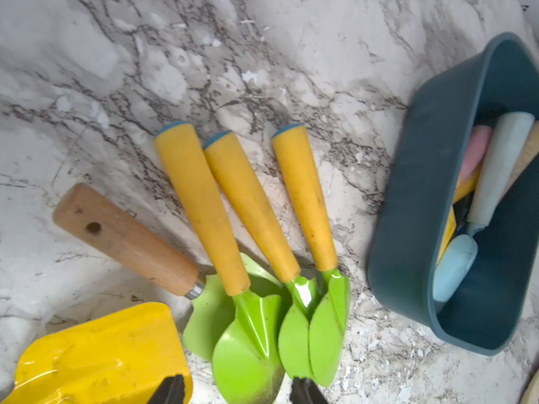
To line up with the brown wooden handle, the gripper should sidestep left.
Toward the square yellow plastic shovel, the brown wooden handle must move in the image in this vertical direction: down.
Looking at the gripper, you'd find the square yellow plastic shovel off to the left in this shot.
